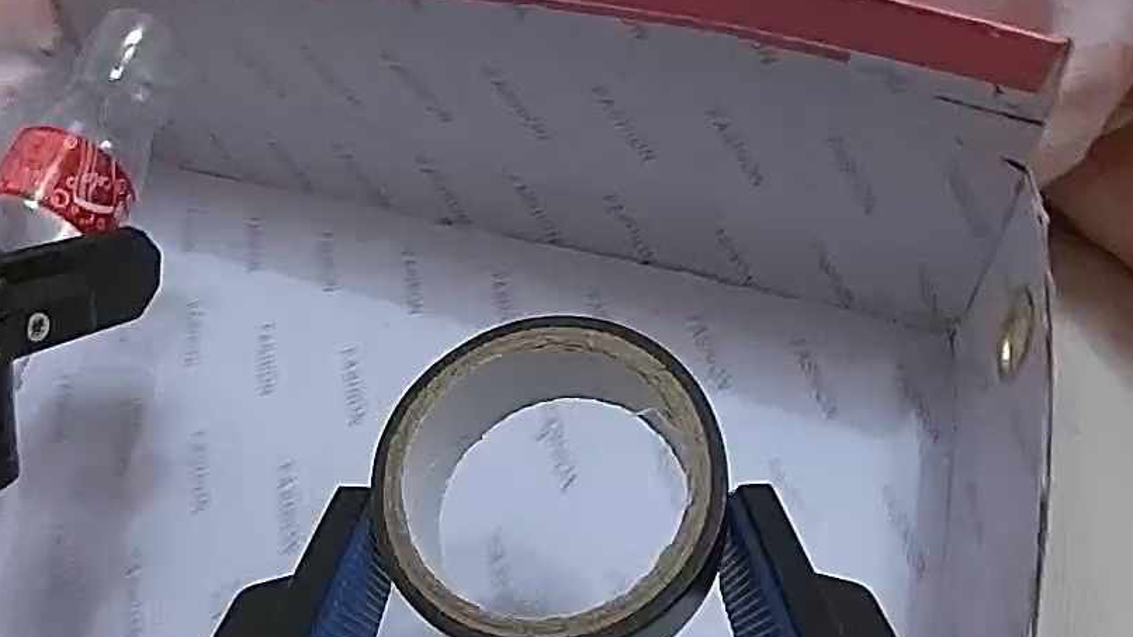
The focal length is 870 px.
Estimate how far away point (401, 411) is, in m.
0.119
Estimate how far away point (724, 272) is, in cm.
22.0
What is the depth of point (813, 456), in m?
0.187
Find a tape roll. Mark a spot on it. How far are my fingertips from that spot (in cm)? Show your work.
Where the fingertips would meet: at (566, 523), depth: about 12.9 cm
Tape roll: at (539, 359), depth: about 12.3 cm
Ahead = object depth - fingertip depth = 12.3 - 12.9 = -0.6 cm
Right of the fingertips: about -0.4 cm
Down from the fingertips: about -2.6 cm
Straight-line distance = sqrt(ahead^2 + right^2 + down^2) = sqrt((-0.6)^2 + (-0.4)^2 + (-2.6)^2) = 2.7 cm
